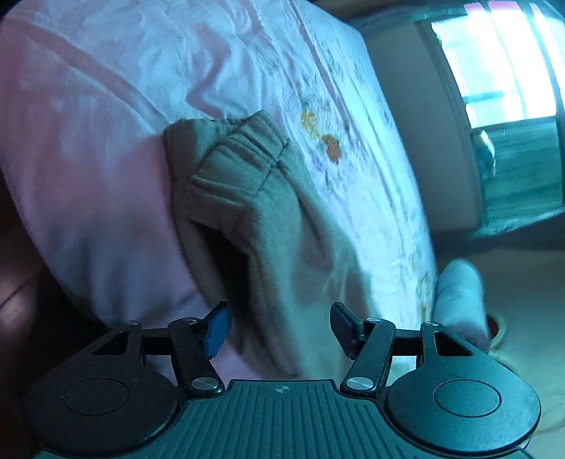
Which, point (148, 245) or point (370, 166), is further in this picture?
point (370, 166)

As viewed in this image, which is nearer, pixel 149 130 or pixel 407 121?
pixel 149 130

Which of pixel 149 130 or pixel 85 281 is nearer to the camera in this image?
pixel 85 281

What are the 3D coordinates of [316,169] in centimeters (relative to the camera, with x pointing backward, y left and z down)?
(-35.2, -5.0, -10.4)

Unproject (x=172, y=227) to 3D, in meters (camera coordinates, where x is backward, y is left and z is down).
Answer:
(-0.161, 0.070, -0.011)

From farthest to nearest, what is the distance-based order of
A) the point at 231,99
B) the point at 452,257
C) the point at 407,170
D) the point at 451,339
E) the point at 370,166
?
the point at 452,257, the point at 407,170, the point at 370,166, the point at 231,99, the point at 451,339

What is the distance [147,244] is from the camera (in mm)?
148

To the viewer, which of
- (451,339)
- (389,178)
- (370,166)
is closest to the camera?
(451,339)

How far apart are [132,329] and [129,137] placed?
4.70 inches

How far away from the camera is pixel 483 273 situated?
166.8 cm

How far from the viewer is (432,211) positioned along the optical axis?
1727mm

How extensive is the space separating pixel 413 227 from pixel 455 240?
1.125 metres

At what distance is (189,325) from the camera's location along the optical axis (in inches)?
3.71

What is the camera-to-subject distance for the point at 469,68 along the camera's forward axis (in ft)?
3.791

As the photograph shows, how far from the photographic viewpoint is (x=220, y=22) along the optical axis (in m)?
0.218

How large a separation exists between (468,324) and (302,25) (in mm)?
1297

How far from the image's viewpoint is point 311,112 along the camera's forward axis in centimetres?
38.4

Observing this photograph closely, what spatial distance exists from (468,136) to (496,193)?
2.192 ft

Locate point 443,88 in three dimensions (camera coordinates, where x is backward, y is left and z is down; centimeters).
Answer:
(-122.6, -104.4, -99.7)

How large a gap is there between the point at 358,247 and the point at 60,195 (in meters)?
0.401

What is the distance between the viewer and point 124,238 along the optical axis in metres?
0.138

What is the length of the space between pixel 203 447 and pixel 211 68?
0.269m

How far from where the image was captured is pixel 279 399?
55 millimetres
